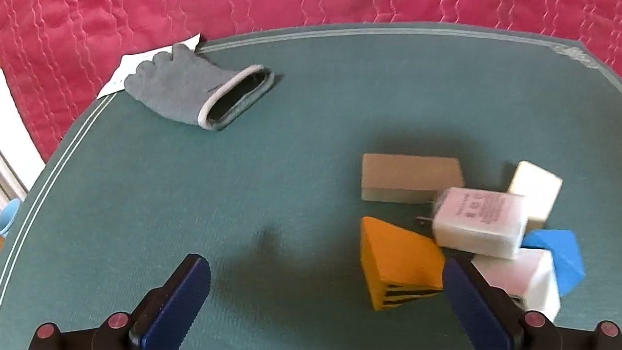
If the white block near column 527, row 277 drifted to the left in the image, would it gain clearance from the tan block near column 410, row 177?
No
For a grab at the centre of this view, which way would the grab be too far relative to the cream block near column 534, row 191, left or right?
Left
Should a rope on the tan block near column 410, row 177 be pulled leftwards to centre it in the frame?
Yes
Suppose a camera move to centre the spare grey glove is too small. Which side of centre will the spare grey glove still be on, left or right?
Left
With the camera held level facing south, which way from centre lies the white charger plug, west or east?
West
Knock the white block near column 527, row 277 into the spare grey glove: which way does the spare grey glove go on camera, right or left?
Left
